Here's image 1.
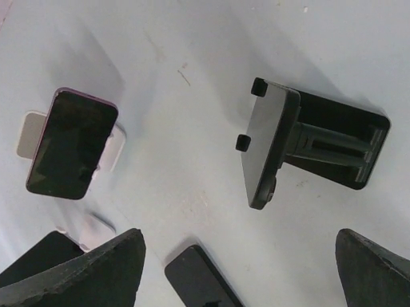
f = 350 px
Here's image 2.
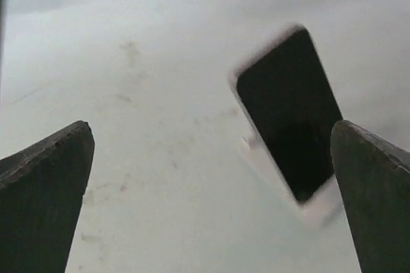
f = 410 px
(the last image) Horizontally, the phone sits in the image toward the right.
